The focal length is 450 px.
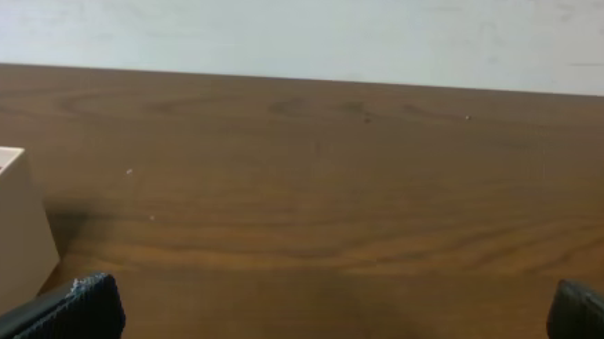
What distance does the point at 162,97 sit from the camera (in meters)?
0.536

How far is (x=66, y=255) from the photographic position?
326 mm

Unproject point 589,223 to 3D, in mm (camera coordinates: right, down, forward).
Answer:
(257, 49, 385)

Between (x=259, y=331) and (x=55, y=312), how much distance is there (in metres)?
0.216

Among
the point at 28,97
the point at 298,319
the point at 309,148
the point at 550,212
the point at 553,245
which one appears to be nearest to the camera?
the point at 298,319

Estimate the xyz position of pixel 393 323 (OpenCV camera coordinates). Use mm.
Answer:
(60, 100, 292)

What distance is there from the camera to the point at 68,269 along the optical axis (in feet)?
1.037

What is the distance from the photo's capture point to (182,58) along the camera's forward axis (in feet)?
1.932

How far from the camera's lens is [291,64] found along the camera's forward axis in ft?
1.952

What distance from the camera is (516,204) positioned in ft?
1.321

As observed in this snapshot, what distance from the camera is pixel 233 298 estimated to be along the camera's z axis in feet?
0.991

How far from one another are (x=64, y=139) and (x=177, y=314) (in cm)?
25.3

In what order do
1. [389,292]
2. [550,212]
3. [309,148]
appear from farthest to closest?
1. [309,148]
2. [550,212]
3. [389,292]

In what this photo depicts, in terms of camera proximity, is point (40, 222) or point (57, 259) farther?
point (57, 259)

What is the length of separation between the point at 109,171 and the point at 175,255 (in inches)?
5.07

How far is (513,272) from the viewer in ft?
1.094

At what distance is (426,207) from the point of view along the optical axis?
39.2 centimetres

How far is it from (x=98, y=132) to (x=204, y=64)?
0.601ft

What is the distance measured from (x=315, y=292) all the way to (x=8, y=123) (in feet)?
1.213

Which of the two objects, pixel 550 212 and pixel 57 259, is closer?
pixel 57 259

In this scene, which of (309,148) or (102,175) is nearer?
(102,175)

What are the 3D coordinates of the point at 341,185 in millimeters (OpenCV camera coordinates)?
(37, 14, 413)

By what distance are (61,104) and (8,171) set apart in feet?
0.911
